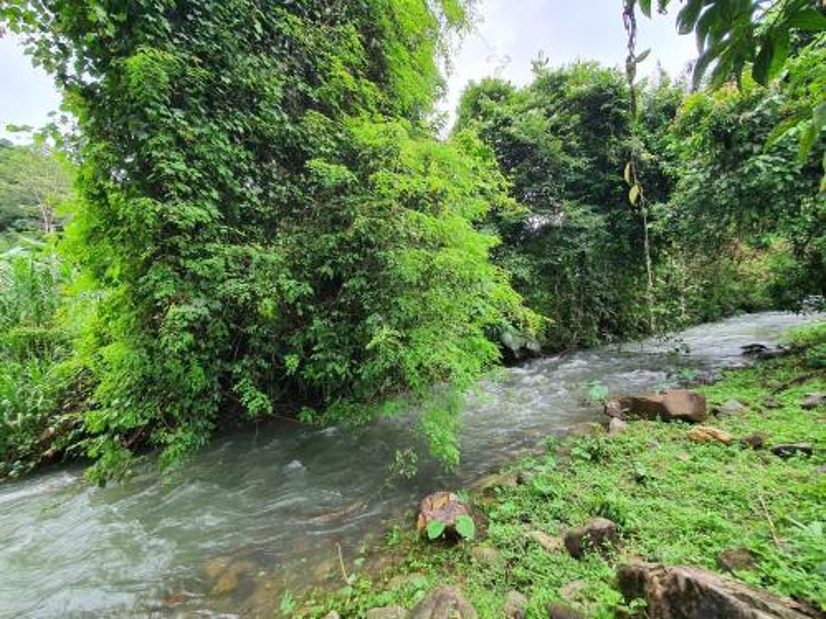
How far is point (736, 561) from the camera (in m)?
1.792
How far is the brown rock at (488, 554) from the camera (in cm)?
235.2
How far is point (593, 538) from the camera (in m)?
2.216
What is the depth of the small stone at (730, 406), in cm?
400.2
